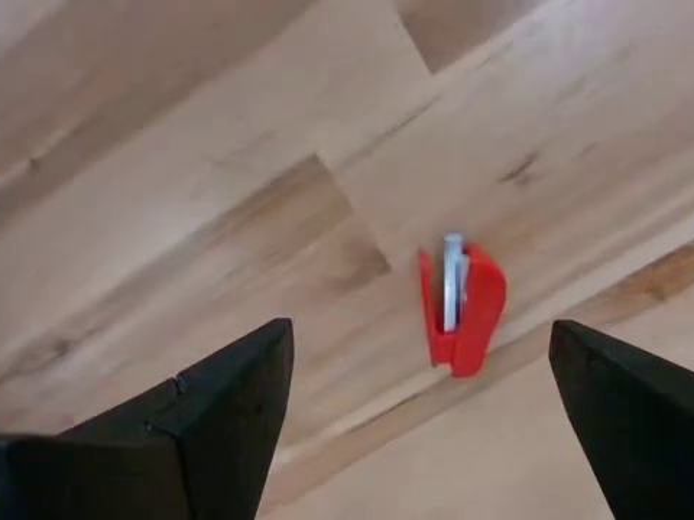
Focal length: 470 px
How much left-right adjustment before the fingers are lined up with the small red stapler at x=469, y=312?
Right 1.8 cm.
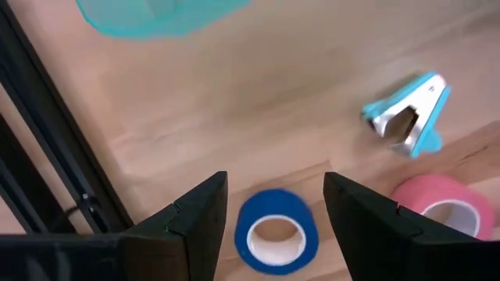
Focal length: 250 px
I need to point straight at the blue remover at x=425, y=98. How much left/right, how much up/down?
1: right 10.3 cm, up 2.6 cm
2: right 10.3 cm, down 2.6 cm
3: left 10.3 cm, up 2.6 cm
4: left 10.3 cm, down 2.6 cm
1: right 10.3 cm, up 2.6 cm
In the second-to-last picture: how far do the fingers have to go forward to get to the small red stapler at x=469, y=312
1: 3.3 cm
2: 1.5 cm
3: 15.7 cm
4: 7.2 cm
1: 3.3 cm
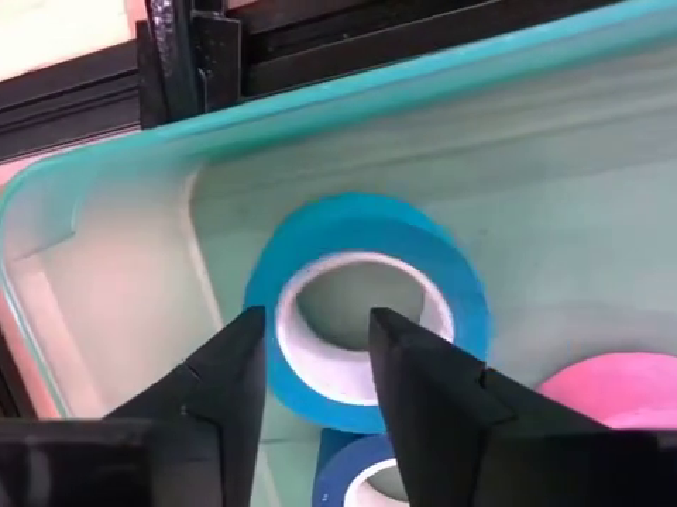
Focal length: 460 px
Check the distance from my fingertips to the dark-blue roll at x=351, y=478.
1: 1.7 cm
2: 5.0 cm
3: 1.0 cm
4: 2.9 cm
2: 5.0 cm
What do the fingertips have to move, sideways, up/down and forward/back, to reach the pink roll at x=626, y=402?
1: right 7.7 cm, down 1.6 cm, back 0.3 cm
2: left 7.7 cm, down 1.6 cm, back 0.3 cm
1: right 7.7 cm, down 1.6 cm, back 0.3 cm
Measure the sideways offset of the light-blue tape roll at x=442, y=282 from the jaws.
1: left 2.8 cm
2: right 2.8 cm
2: right 2.8 cm
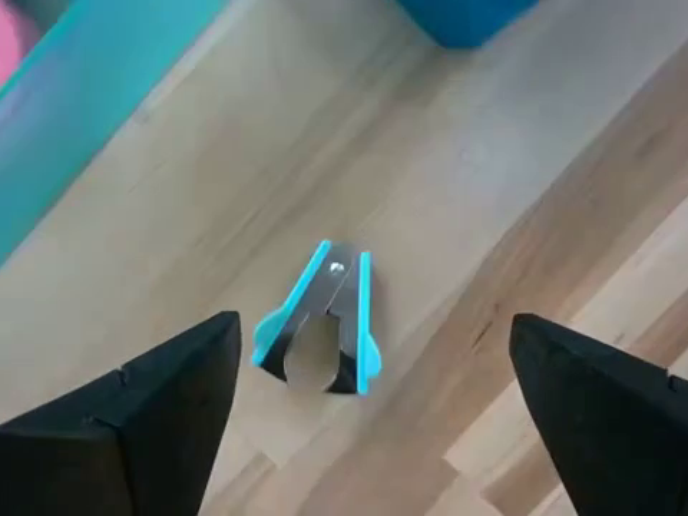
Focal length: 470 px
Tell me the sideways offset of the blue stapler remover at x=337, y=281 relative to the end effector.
Left 1.0 cm.
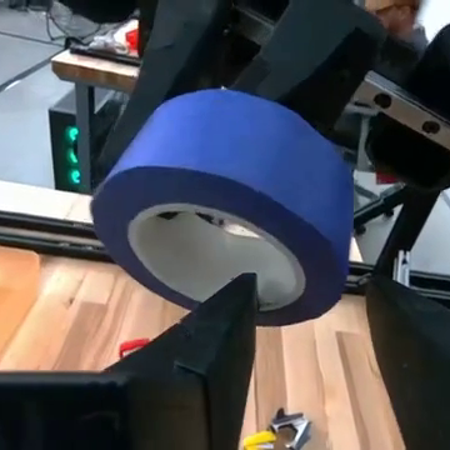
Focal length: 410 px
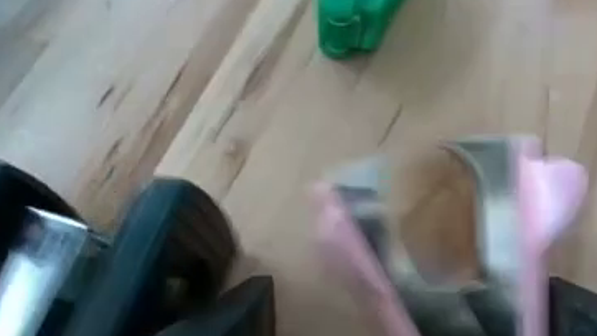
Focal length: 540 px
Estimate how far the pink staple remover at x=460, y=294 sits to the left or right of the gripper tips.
Right 1.0 cm.
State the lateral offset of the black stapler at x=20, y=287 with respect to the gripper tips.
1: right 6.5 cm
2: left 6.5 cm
2: left 6.5 cm
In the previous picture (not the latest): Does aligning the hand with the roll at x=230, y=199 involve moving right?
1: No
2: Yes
1: No
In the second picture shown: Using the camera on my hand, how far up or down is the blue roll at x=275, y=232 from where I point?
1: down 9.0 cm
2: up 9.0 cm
1: down 9.0 cm
